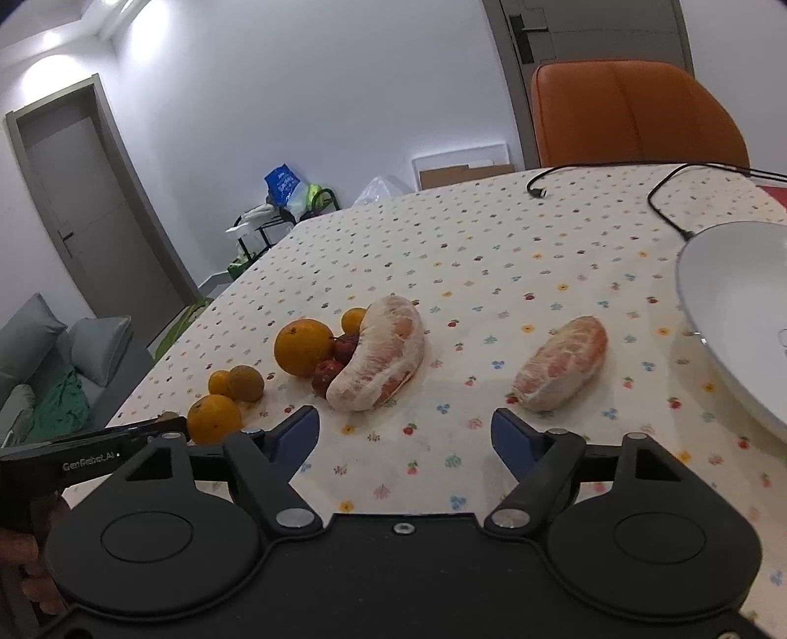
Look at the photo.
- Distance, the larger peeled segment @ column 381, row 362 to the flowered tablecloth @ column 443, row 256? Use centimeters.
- 15.2 cm
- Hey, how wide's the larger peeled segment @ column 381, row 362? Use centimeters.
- 3.9 cm
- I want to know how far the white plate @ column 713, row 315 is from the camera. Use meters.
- 0.156 m
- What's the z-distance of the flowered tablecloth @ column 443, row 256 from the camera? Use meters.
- 0.328 m
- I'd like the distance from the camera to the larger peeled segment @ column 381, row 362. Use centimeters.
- 21.0 cm
